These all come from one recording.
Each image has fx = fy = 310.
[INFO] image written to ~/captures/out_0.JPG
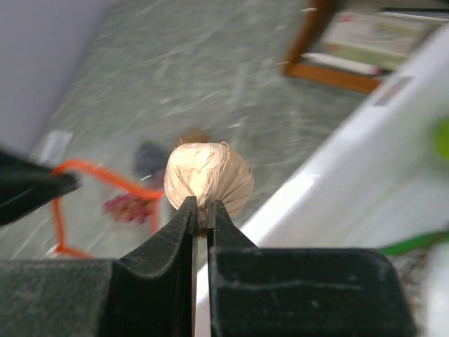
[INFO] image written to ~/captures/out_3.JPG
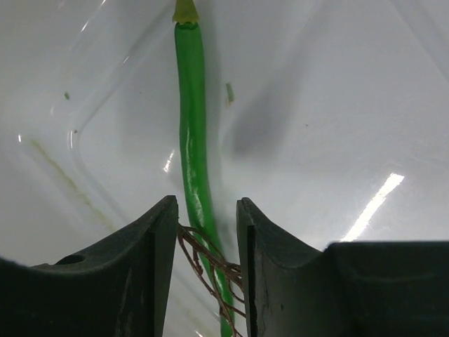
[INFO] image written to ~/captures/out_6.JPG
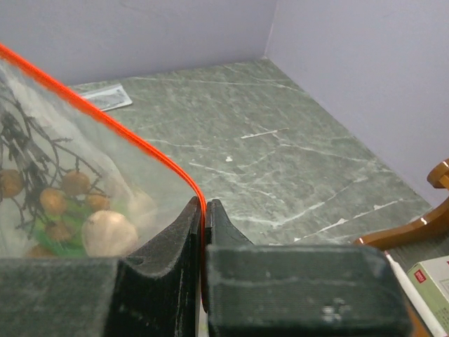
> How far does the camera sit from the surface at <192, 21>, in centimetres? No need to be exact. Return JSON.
{"estimate_cm": 70}
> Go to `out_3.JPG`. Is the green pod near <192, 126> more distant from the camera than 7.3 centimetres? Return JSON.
{"estimate": true}
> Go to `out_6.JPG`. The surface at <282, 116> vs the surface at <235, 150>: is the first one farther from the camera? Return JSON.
{"estimate": true}
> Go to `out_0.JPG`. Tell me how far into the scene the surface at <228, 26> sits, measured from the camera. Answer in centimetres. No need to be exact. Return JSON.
{"estimate_cm": 59}
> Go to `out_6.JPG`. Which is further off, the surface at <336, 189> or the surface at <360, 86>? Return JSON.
{"estimate": "surface at <360, 86>"}
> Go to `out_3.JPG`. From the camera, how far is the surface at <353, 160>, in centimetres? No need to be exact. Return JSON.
{"estimate_cm": 16}
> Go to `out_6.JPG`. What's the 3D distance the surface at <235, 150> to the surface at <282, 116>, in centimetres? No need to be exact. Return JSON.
{"estimate_cm": 15}
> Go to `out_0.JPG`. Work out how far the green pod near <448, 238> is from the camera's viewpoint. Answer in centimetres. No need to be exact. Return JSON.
{"estimate_cm": 33}
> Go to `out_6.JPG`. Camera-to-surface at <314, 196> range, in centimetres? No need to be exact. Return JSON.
{"estimate_cm": 49}
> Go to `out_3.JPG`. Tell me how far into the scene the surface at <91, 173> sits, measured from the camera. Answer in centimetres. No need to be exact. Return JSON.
{"estimate_cm": 20}
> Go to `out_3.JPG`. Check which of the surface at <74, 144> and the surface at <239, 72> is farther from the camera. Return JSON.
{"estimate": "surface at <74, 144>"}
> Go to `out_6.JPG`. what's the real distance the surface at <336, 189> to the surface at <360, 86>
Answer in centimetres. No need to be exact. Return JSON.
{"estimate_cm": 22}
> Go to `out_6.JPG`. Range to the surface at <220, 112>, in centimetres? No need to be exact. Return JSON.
{"estimate_cm": 63}
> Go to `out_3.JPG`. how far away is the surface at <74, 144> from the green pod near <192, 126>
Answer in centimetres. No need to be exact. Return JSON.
{"estimate_cm": 9}
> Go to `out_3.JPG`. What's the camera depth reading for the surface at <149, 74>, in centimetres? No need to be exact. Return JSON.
{"estimate_cm": 16}
